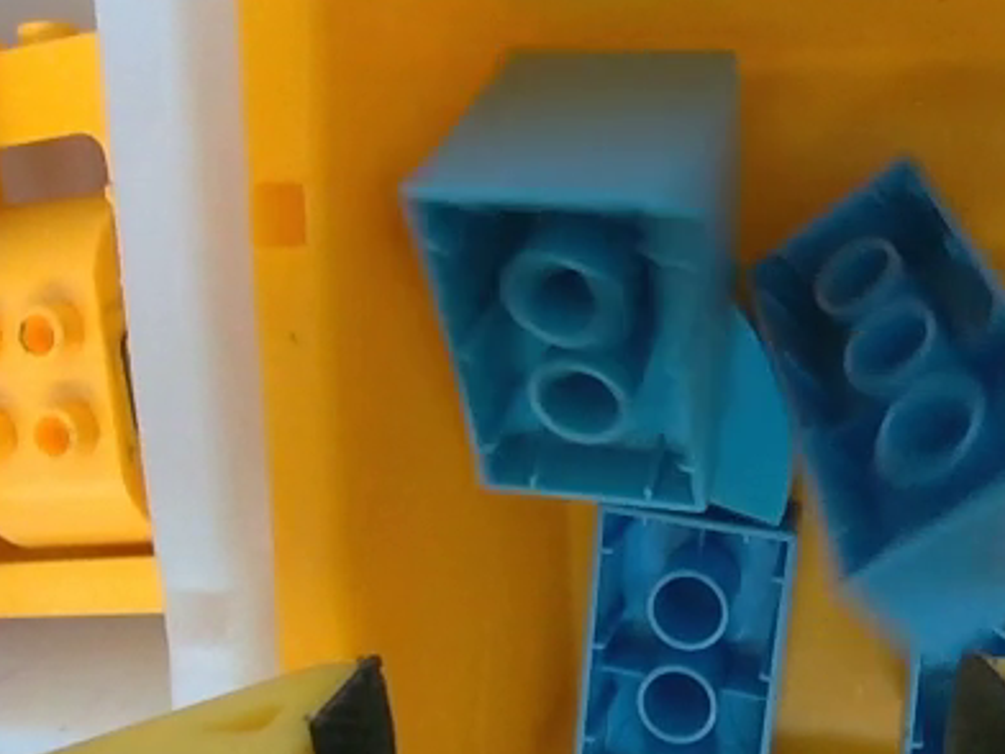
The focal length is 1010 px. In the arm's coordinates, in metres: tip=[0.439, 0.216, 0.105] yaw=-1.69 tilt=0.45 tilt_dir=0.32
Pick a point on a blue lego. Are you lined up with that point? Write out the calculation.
Blue lego: at (690, 593)
Going straight down, the gripper lands at: (747, 545)
Offset right in the picture ≈ -0.009 m
Offset up in the picture ≈ -0.009 m
Picture right, in the arm's axes = (cos(yaw), sin(yaw)) = (cos(-1.69), sin(-1.69)) = (-0.119, -0.993)
Picture up, in the arm's axes = (-sin(yaw), cos(yaw)) = (0.993, -0.119)
Move = offset right × picture right + offset up × picture up = -0.009 × (-0.119, -0.993) + (-0.009) × (0.993, -0.119) = (-0.008, 0.010) m
New position = tip + move = (0.439, 0.216) + (-0.008, 0.010) = (0.431, 0.226) m
Length of the move = √((-0.008)² + 0.010²) = 0.013 m
Lined up (within 0.02 m)? 0.013 < 0.02, so yes
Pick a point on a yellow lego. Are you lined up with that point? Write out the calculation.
Yellow lego: at (29, 293)
Going straight down, the gripper lands at: (747, 545)
Offset right in the picture ≈ -0.114 m
Offset up in the picture ≈ 0.040 m
Picture right, in the arm's axes = (cos(yaw), sin(yaw)) = (cos(-1.69), sin(-1.69)) = (-0.119, -0.993)
Picture up, in the arm's axes = (-sin(yaw), cos(yaw)) = (0.993, -0.119)
Move = offset right × picture right + offset up × picture up = -0.114 × (-0.119, -0.993) + 0.040 × (0.993, -0.119) = (0.053, 0.108) m
New position = tip + move = (0.439, 0.216) + (0.053, 0.108) = (0.492, 0.324) m
Length of the move = √(0.053² + 0.108²) = 0.120 m
Lined up (within 0.02 m)? 0.120 ≥ 0.02, so no
